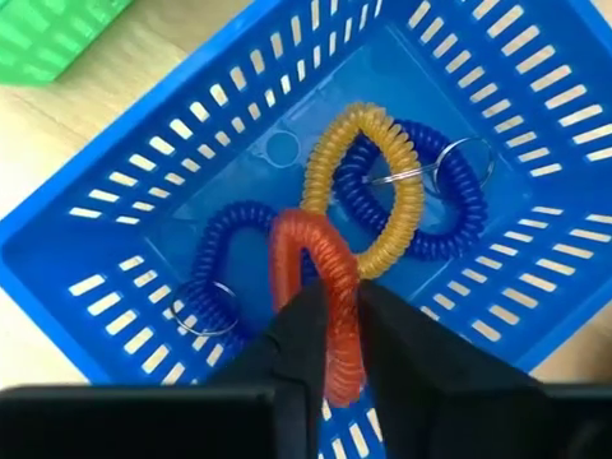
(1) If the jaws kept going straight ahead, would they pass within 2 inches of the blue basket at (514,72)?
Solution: nope
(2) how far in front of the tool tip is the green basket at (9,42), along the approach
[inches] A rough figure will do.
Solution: 1 inch
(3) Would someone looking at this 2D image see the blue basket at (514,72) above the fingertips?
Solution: yep
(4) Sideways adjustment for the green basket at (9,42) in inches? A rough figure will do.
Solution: 4 inches left
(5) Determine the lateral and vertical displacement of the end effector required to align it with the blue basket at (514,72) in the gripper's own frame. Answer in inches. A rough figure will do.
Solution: 2 inches right, then 2 inches up
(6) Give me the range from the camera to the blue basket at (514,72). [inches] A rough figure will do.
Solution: 5 inches
